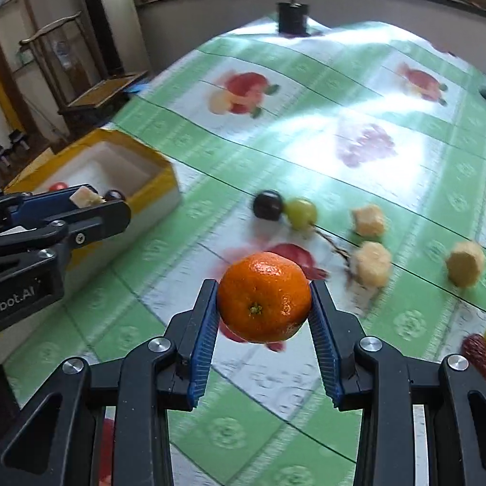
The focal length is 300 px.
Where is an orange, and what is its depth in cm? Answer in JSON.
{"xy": [265, 296], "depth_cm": 9.9}
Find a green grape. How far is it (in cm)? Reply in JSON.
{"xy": [299, 212], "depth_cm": 22.7}
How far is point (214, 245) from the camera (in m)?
0.241
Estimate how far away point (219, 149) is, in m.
0.332
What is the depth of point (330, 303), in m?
0.098
